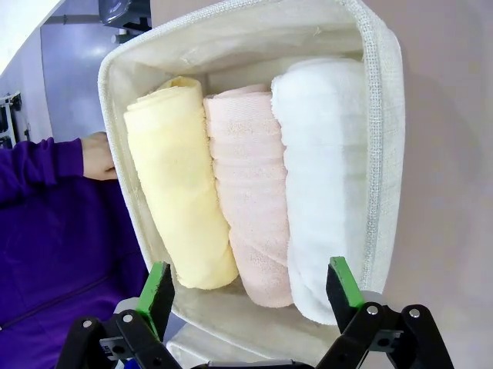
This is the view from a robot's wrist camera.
- What is the Euclidean distance between the yellow towel located at <181, 188> and the basket located at <380, 139>?
- about 0.172 meters
- How wide does the yellow towel located at <181, 188> measure?
- about 0.067 meters
